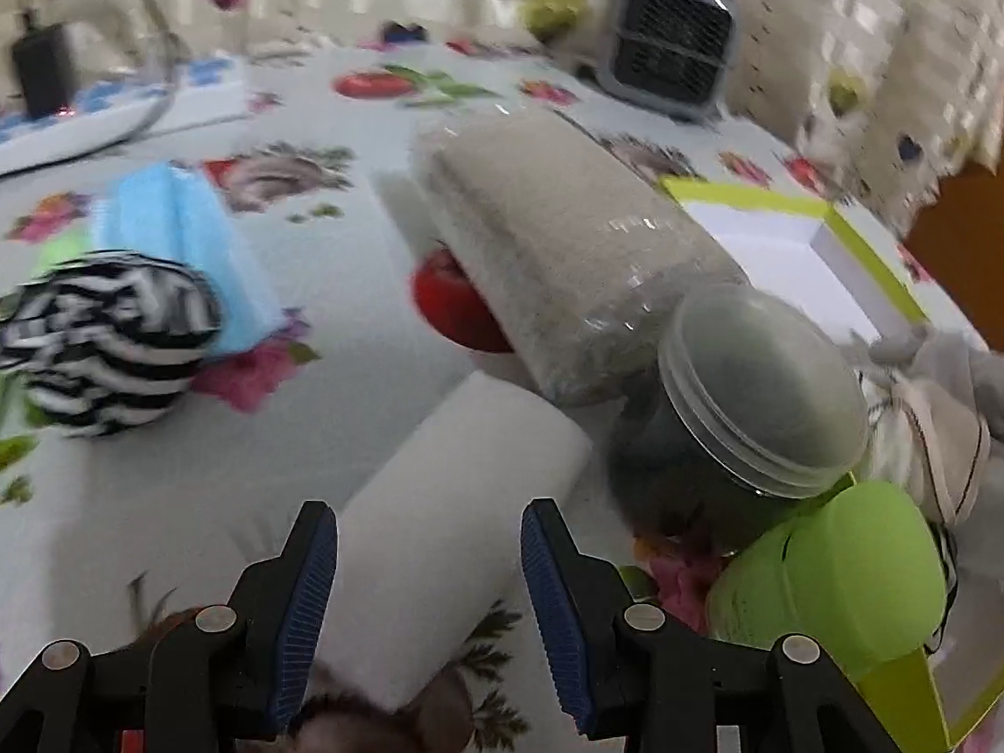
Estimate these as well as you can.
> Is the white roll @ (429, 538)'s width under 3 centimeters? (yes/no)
no
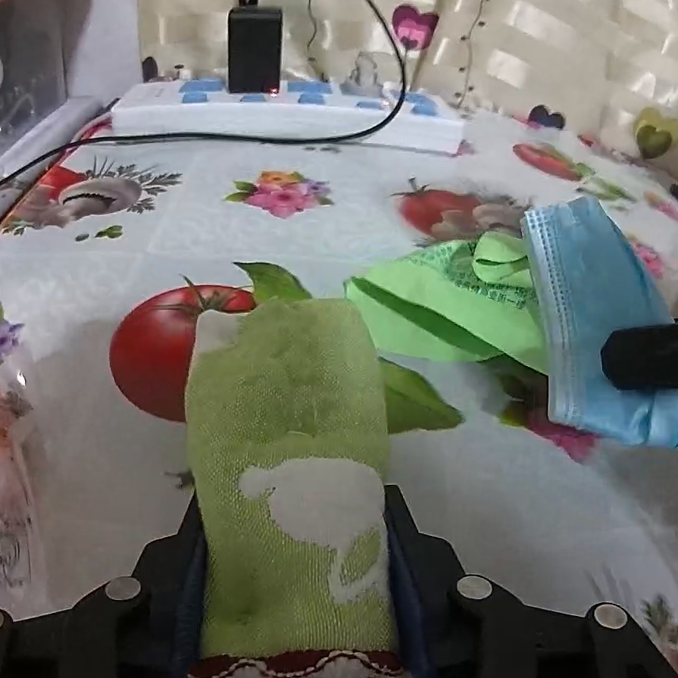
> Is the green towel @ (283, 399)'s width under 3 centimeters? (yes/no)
no
